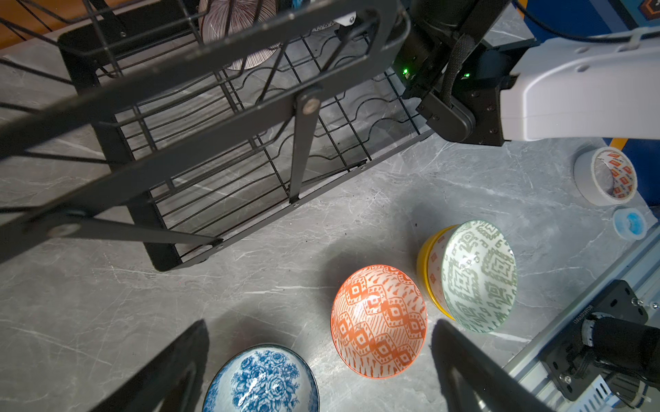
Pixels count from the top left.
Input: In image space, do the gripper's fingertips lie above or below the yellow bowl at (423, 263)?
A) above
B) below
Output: B
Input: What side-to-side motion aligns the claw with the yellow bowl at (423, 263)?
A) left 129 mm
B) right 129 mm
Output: B
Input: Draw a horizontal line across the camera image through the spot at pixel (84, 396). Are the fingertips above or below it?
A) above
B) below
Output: A
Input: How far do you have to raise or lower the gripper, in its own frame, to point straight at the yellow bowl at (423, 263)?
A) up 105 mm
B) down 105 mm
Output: B
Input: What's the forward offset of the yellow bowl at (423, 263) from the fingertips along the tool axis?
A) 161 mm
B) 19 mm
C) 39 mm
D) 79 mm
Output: A
